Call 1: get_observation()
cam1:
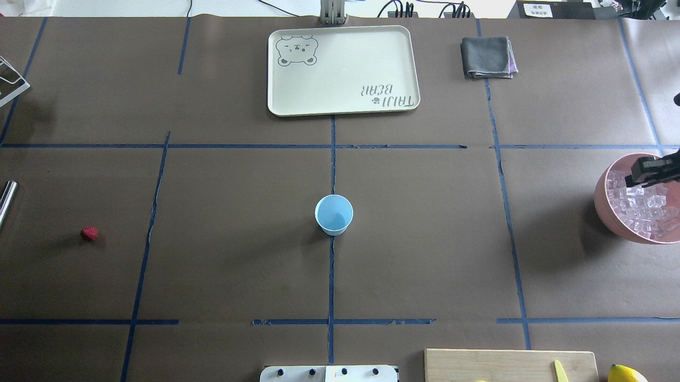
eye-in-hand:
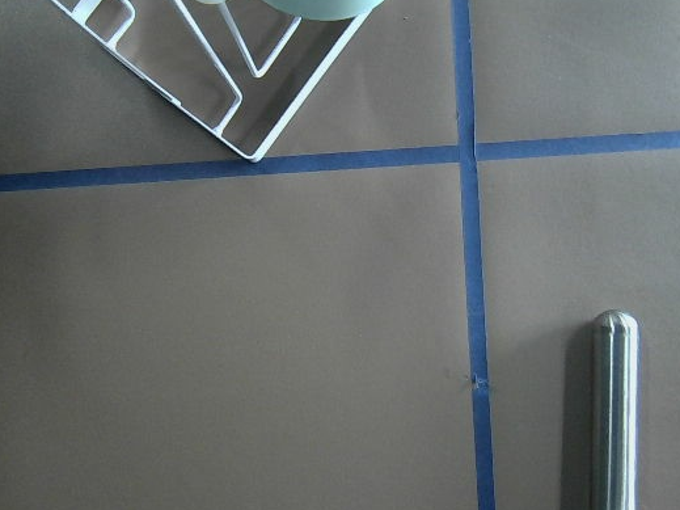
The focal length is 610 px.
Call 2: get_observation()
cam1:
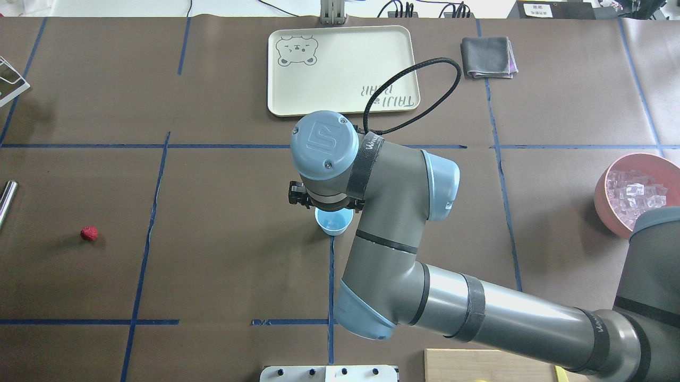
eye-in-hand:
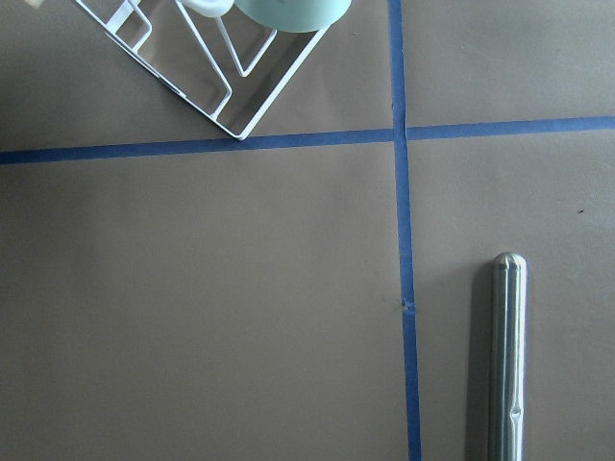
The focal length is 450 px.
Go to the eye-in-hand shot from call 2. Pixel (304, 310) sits 0.348 m from the camera.
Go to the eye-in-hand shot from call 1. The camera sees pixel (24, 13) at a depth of 0.359 m.
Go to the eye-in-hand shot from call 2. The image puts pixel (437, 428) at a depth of 0.349 m.
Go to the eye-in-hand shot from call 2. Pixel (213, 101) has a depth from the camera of 0.342 m.
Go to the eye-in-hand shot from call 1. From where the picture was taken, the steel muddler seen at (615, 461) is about 0.331 m away.
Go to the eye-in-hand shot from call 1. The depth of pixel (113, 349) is 0.356 m.
